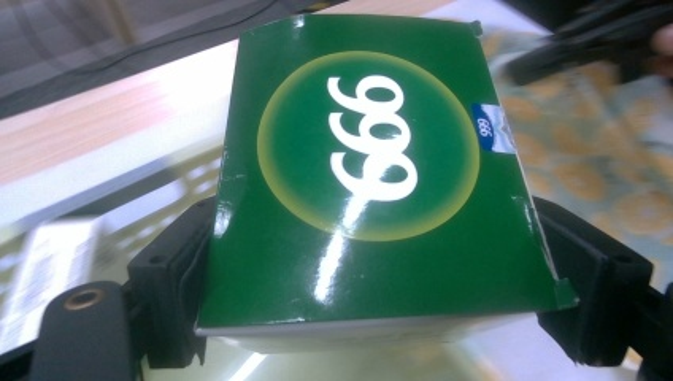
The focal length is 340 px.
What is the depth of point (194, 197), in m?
0.232
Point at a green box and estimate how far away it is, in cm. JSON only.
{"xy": [376, 245], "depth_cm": 6.6}
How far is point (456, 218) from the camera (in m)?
0.068
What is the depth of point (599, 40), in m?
0.264
